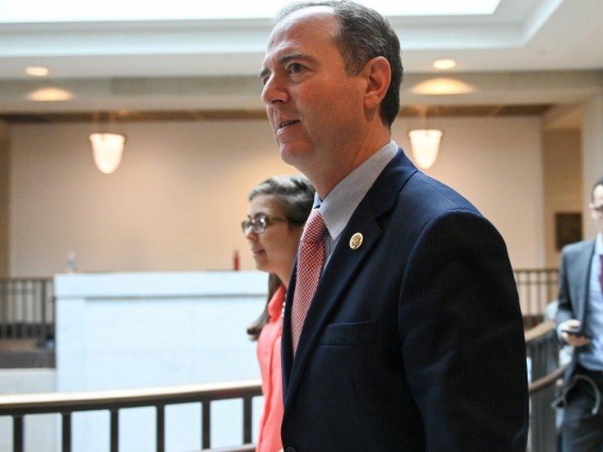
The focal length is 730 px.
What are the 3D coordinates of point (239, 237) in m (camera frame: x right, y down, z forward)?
(-1.05, 0.19, 12.37)

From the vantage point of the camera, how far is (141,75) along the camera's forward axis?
30.1 feet

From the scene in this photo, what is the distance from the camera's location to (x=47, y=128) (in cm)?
1255

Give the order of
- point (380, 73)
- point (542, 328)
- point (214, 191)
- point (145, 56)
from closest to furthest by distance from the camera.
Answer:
point (380, 73) < point (542, 328) < point (145, 56) < point (214, 191)

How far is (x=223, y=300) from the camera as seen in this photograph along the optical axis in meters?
9.10

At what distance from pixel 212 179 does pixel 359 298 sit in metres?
11.5

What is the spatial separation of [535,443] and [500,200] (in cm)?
827

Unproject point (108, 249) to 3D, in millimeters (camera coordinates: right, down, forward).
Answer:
(-3312, 410, 12460)

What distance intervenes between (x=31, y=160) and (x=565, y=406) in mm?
10929

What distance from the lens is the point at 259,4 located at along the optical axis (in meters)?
7.43

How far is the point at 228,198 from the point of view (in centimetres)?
1245

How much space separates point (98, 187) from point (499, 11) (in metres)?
7.64

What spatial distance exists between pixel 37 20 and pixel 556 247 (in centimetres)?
1023

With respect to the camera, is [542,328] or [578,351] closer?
[578,351]

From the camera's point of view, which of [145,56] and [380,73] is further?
[145,56]

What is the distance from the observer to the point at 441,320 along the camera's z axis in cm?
101

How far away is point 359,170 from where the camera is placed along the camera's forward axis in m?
1.24

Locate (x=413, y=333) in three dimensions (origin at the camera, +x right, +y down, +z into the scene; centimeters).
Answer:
(16, 15, 103)

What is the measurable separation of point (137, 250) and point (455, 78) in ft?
20.2

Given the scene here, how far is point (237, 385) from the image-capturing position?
2.67 metres

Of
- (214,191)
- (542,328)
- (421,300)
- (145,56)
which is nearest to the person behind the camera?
(421,300)

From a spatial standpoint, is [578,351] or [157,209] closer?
[578,351]

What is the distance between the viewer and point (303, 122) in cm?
122
